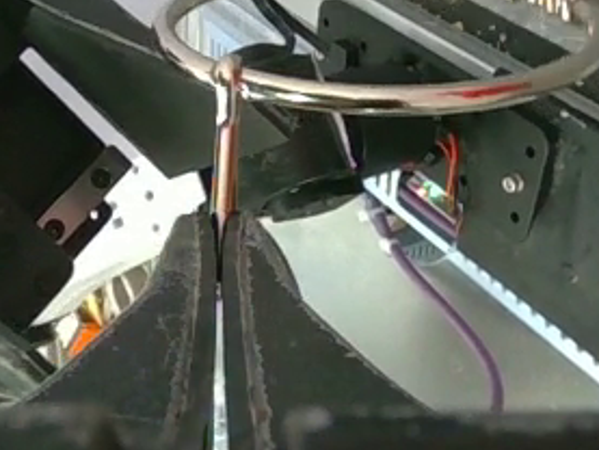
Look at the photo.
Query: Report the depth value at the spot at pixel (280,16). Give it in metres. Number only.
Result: 0.648
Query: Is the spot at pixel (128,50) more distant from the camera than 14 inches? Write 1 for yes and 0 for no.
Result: 0
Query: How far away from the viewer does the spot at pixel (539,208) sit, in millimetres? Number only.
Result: 494
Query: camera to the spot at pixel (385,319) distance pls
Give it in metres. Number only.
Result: 0.651
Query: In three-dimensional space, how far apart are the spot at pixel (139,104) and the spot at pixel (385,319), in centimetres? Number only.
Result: 44.6
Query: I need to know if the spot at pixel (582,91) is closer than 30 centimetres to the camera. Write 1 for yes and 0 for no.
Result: 0
